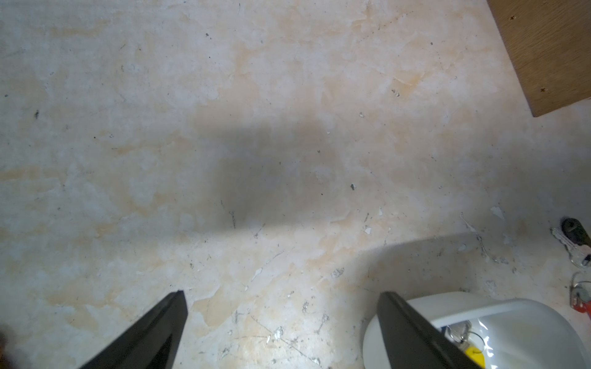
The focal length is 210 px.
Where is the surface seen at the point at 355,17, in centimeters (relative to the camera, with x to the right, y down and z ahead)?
(8.5, -19.8, 26.1)

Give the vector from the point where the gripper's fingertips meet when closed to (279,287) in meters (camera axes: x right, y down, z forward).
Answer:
(-0.009, 0.042, 0.104)

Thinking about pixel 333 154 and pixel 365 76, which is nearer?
pixel 333 154

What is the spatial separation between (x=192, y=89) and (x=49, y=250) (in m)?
0.191

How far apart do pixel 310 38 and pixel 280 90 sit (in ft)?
0.250

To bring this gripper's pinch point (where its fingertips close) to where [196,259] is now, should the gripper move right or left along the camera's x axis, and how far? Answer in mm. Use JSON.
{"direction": "left", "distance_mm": 87}

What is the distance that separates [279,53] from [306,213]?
0.578 feet

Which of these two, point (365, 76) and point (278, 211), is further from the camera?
point (365, 76)

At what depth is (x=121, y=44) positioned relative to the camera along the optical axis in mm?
222

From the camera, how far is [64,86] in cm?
20.8

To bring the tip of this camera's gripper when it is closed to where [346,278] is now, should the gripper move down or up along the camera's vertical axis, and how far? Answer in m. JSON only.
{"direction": "down", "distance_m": 0.038}

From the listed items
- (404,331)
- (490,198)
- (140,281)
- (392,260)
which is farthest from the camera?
(490,198)

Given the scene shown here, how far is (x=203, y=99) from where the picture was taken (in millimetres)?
222

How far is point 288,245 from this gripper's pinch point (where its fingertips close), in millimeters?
112

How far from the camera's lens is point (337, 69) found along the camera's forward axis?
24.6 centimetres

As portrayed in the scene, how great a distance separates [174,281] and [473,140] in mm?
362

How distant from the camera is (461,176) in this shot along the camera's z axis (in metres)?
0.241

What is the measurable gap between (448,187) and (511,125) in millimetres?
125

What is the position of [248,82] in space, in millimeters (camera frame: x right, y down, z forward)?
(-44, -107, 231)

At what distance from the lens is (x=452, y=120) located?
0.827ft

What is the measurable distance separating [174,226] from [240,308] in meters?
0.096

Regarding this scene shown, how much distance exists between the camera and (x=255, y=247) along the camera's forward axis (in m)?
0.203

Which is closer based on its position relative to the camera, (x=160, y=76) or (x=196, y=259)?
(x=196, y=259)

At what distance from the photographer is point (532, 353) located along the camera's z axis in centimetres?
18.1

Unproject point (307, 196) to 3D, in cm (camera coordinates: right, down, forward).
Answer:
(2.0, 1.1, 21.7)

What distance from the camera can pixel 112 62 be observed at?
0.714 feet

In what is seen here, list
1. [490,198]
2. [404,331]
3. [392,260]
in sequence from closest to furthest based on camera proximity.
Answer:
[404,331] < [392,260] < [490,198]
